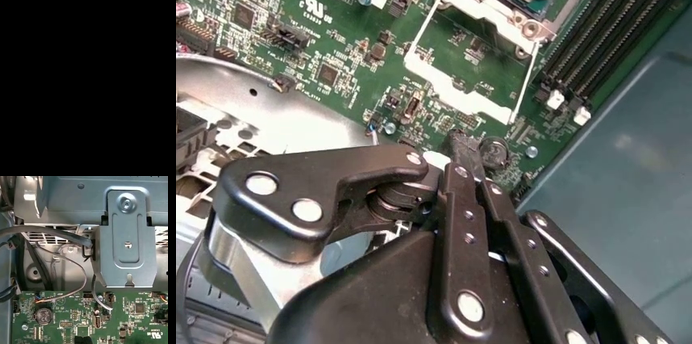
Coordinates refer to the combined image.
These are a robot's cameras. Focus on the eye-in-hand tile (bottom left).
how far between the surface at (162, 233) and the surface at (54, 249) 0.133 m
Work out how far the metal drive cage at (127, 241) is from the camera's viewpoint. 0.153 m
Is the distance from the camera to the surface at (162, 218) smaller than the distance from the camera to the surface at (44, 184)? No
